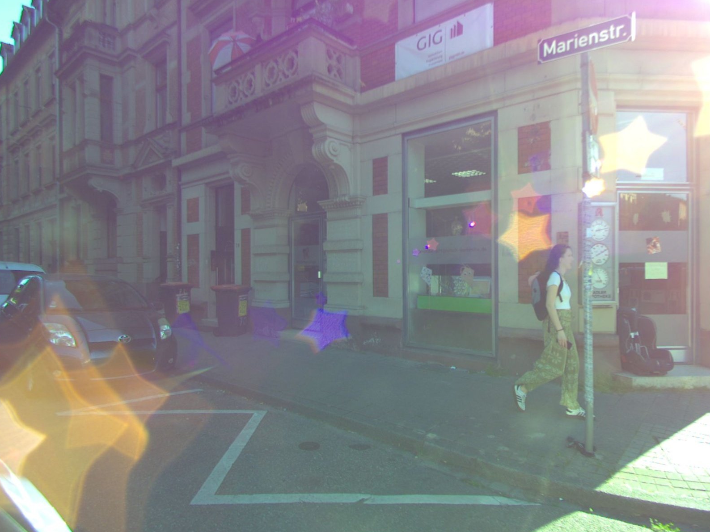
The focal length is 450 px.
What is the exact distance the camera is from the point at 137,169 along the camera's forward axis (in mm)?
13593

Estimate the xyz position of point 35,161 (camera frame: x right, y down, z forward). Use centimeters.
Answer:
(-1539, -492, 2221)

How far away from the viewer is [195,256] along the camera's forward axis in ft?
37.8

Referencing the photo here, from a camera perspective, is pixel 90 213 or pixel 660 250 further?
pixel 90 213

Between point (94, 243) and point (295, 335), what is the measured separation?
11.1m

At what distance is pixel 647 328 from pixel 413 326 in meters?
3.13

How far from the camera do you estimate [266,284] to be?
366 inches

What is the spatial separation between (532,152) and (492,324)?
2.29 meters

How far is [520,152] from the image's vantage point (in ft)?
18.7

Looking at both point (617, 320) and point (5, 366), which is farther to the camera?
point (5, 366)

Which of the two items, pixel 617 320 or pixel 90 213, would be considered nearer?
pixel 617 320

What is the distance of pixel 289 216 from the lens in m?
9.31

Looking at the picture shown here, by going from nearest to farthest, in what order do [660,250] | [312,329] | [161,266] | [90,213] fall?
[660,250] → [312,329] → [161,266] → [90,213]

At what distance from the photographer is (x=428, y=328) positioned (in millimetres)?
6839

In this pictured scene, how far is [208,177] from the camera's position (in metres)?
10.9

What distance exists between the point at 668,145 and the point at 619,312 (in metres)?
3.95

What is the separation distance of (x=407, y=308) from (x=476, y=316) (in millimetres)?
1134

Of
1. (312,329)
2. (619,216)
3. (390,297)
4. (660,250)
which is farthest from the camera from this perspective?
(312,329)

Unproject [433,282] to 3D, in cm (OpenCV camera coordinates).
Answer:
(121, 25, 683)

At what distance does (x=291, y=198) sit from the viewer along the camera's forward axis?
9.54 meters

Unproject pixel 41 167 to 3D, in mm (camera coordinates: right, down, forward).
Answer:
(-15226, -4668, 22323)

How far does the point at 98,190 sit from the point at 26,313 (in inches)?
376

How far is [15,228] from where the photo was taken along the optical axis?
24.9 m
